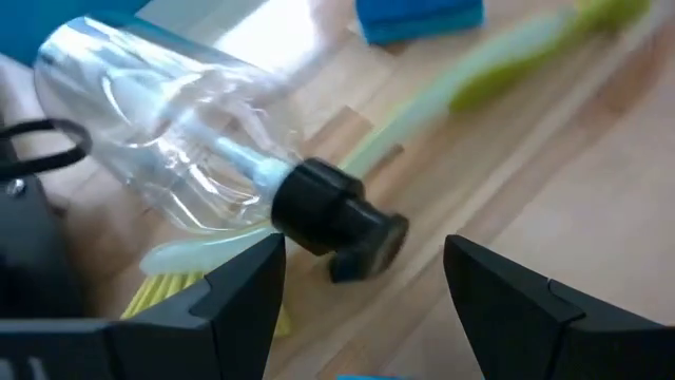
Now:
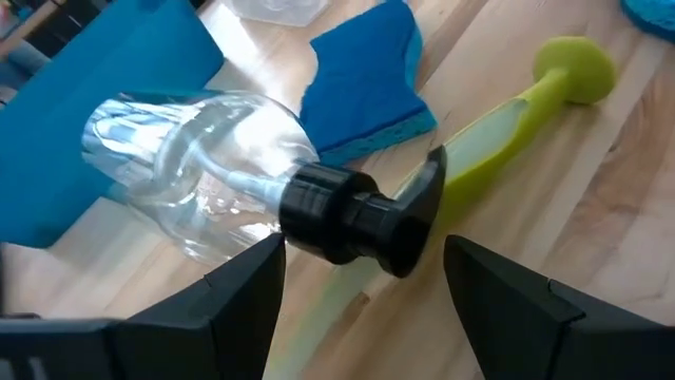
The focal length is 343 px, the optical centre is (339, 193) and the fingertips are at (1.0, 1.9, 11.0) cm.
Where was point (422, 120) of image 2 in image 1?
[472, 16]
